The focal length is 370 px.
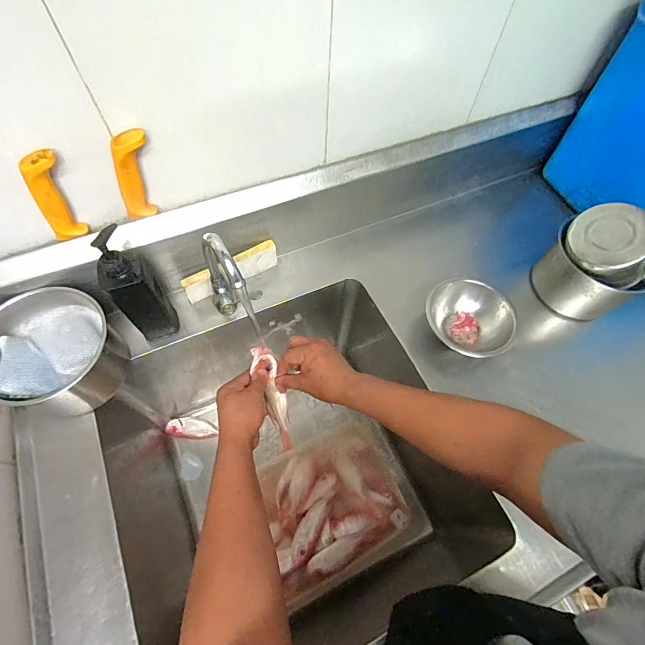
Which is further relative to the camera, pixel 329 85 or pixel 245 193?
pixel 245 193

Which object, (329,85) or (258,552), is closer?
(258,552)

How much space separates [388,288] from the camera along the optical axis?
78.8cm

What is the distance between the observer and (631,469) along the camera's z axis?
0.271m

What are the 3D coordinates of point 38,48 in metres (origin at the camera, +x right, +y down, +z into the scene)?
(-0.285, -0.275, 0.367)

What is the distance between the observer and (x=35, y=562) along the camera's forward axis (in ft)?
1.575

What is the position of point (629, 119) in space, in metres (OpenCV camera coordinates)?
(0.609, -0.402, 0.723)

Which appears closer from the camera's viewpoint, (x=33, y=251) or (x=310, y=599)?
(x=33, y=251)

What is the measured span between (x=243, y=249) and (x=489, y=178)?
59.7 cm

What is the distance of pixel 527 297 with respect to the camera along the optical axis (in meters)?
0.742

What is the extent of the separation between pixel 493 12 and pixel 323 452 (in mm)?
843

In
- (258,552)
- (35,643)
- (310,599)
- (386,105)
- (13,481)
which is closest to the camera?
(258,552)

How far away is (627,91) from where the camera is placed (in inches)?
27.18

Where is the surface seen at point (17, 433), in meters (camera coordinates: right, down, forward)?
(-0.465, 0.169, 0.556)

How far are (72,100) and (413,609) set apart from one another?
76.0cm

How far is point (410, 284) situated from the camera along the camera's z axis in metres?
0.811

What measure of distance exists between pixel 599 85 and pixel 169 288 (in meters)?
0.920

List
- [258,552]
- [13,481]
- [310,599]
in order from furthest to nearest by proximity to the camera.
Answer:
[310,599] → [13,481] → [258,552]

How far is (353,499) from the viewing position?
777 millimetres

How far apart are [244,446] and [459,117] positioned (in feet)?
2.258

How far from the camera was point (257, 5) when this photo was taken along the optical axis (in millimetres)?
416

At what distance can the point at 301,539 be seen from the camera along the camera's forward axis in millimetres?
724

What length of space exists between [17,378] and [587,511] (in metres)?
0.664
